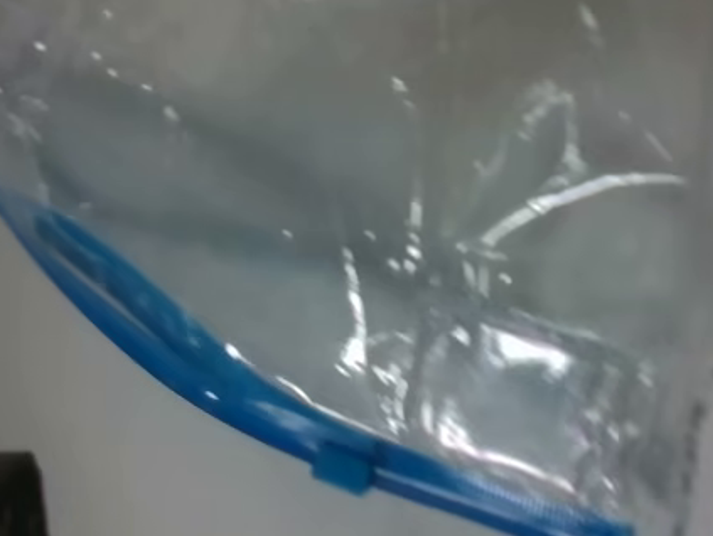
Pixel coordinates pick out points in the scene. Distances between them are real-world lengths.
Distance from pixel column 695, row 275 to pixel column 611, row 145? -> Best guess: 2.8 centimetres.
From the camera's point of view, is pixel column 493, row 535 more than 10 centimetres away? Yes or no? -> yes
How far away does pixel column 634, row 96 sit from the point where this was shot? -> Somewhere near 18.1 centimetres.
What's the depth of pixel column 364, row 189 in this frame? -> 22.5 centimetres from the camera.
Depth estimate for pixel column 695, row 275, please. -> Around 17.4 centimetres.
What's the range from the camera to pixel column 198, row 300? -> It's 26.3 centimetres away.
